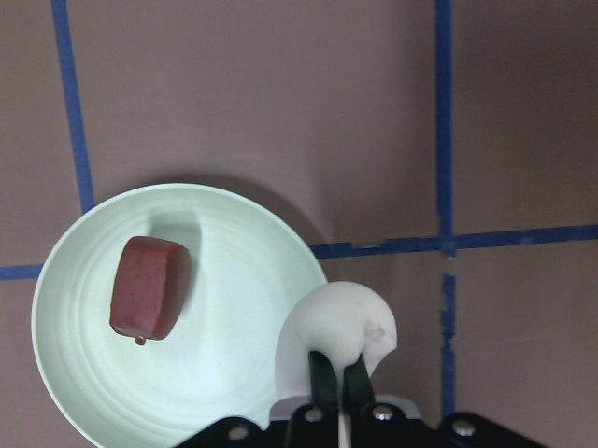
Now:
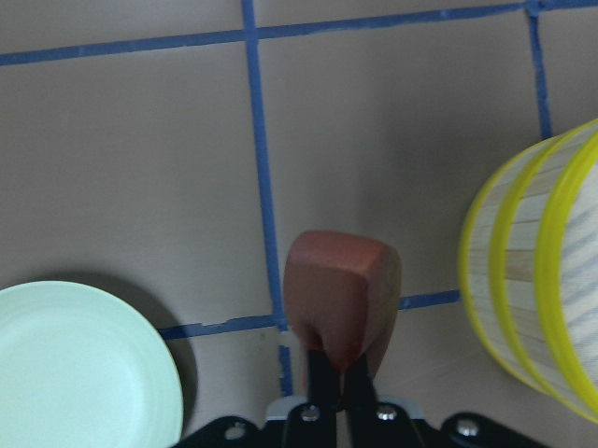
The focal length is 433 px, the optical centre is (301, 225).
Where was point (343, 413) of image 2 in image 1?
on the gripper
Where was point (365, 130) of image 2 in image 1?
out of view
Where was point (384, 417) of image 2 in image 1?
on the gripper
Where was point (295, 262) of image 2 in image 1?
moved
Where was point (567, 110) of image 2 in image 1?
out of view
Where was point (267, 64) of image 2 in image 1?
out of view
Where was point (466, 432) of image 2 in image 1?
on the gripper
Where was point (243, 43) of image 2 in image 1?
out of view
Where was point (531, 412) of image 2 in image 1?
out of view
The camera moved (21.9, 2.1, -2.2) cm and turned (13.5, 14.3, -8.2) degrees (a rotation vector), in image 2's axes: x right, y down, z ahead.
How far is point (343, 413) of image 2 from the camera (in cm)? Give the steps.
Same point in image 1: it moves with the camera, so can't triangulate
Depth ≈ 12.9 cm
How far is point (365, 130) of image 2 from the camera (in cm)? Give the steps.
Same point in image 1: out of view, so can't triangulate
Depth ≈ 37.4 cm
